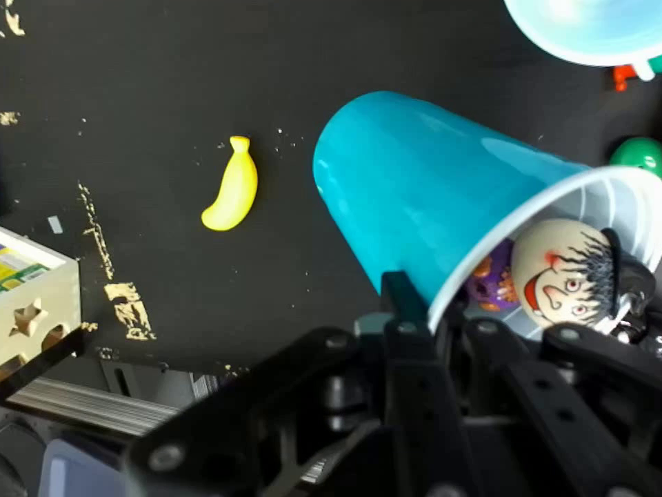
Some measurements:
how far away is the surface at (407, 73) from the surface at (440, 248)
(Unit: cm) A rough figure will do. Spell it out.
twenty-six centimetres
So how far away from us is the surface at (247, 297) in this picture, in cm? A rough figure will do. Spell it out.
fifty-two centimetres
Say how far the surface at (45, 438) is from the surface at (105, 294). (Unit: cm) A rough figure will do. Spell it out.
twenty-five centimetres
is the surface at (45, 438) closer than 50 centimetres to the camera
no
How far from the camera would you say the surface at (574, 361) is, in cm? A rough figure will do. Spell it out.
twelve centimetres
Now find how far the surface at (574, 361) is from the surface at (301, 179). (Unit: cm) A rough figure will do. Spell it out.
thirty-four centimetres
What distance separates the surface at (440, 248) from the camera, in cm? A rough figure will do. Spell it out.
fifteen centimetres
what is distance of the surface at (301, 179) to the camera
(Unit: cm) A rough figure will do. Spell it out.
forty-four centimetres
